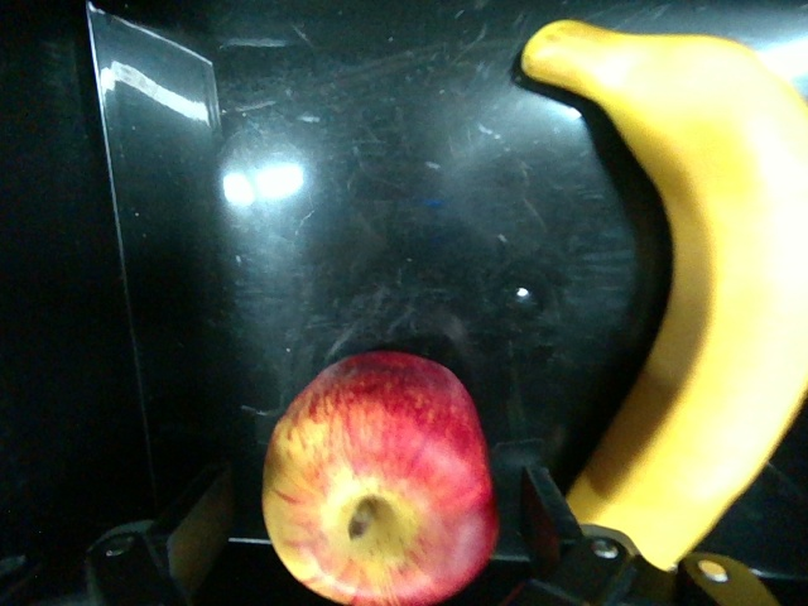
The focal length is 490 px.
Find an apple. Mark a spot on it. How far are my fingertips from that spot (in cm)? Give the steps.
Where the fingertips would meet: pixel (377, 493), depth: about 16.4 cm
Apple: pixel (379, 479), depth: about 12.3 cm
Ahead = object depth - fingertip depth = 12.3 - 16.4 = -4.1 cm
Right of the fingertips: about 0.3 cm
Down from the fingertips: about -1.9 cm
Distance = sqrt(ahead^2 + right^2 + down^2) = sqrt((-4.1)^2 + 0.3^2 + (-1.9)^2) = 4.5 cm
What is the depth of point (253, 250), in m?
0.180
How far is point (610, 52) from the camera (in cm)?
13.7
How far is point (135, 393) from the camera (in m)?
0.196
